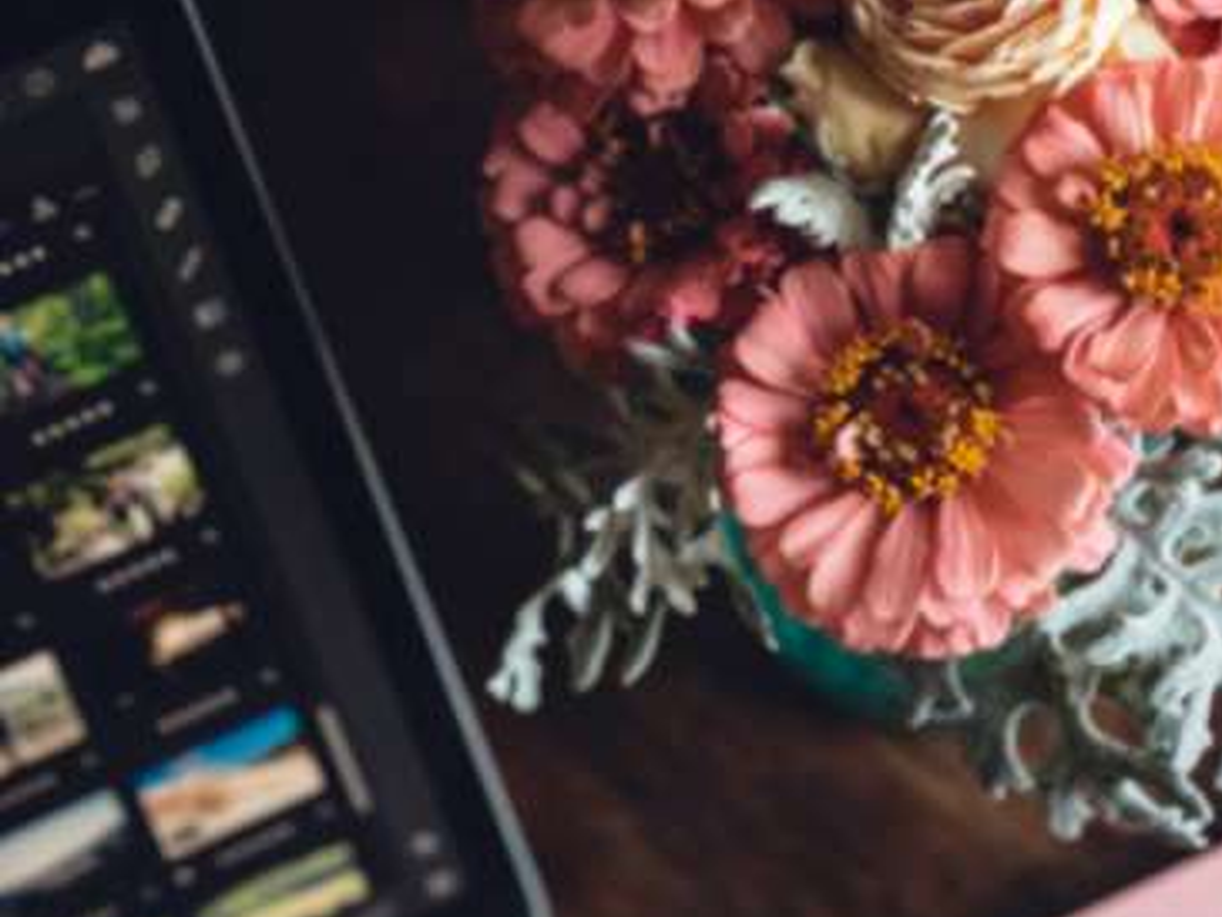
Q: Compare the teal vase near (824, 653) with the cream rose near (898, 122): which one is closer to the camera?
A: The cream rose
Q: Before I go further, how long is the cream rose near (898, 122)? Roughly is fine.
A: Around 0.06 meters
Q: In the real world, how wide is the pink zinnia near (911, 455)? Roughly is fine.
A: Around 0.06 meters
